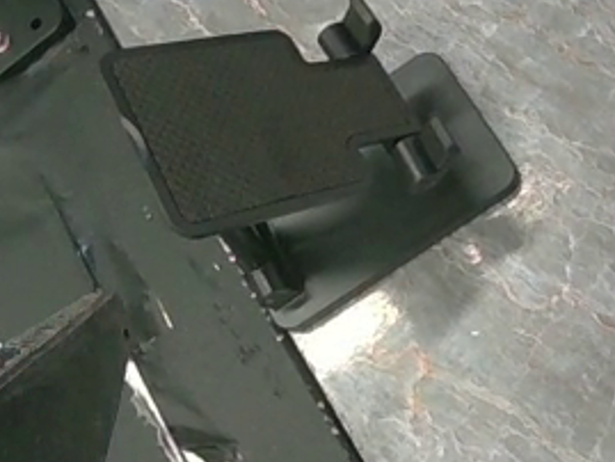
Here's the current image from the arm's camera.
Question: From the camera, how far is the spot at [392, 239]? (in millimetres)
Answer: It's about 356 millimetres away.

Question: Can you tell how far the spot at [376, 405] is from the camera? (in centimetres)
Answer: Roughly 34.9 centimetres from the viewpoint.

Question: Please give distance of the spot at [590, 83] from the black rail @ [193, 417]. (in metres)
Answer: They're about 0.209 metres apart.

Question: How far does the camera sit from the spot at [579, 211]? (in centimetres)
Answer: It's about 33.5 centimetres away.

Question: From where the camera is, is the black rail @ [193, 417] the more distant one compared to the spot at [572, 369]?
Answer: yes

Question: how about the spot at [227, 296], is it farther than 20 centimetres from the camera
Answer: yes

